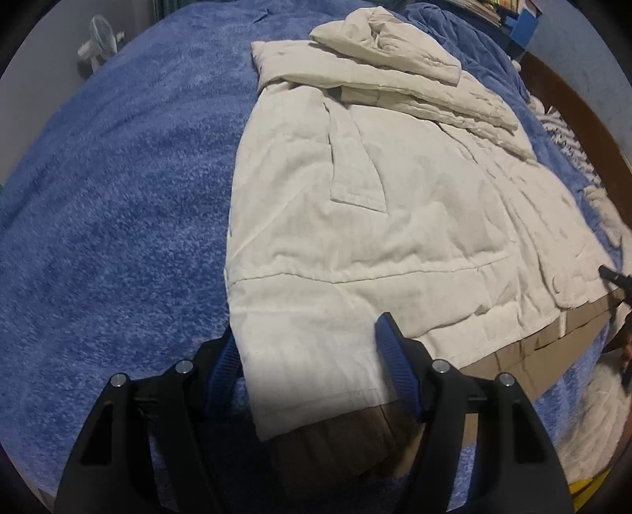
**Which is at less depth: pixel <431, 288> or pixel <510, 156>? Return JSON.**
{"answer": "pixel <431, 288>"}

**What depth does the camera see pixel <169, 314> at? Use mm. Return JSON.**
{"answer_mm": 118}

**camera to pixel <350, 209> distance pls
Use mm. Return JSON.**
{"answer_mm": 133}

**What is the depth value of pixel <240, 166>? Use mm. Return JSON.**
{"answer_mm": 143}

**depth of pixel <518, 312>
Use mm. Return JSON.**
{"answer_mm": 129}

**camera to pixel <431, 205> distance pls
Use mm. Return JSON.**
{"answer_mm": 144}

